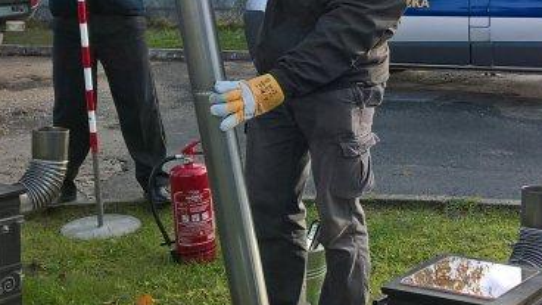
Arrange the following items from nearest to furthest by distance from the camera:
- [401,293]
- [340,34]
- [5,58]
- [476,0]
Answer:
[401,293] < [340,34] < [476,0] < [5,58]

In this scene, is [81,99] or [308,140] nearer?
[308,140]

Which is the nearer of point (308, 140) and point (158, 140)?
point (308, 140)

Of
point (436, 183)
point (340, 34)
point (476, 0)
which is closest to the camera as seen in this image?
point (340, 34)

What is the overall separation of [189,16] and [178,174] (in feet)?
5.72

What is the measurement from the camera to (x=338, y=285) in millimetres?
3836

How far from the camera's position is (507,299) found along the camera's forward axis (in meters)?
2.76

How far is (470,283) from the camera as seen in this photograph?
2.96 m

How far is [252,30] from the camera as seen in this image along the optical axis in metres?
9.64

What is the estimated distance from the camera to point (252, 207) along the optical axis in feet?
12.8

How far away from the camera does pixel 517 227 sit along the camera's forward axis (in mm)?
5564

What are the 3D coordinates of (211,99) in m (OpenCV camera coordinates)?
(-0.19, -0.17, 3.36)

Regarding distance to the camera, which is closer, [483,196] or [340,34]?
[340,34]

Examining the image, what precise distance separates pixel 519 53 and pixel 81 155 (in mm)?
4308

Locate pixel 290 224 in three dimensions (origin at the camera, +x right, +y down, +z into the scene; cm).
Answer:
(7, 26, 392)

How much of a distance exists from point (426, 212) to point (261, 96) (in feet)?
9.15

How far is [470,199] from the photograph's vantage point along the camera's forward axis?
6078mm

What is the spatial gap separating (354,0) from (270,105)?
0.48 metres

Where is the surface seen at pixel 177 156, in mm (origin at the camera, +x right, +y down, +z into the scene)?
(-449, 19, 5235)

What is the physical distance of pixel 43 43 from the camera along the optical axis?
47.6ft

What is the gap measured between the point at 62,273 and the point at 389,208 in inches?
75.0

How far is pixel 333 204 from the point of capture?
12.3 feet

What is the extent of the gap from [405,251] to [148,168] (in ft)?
5.57
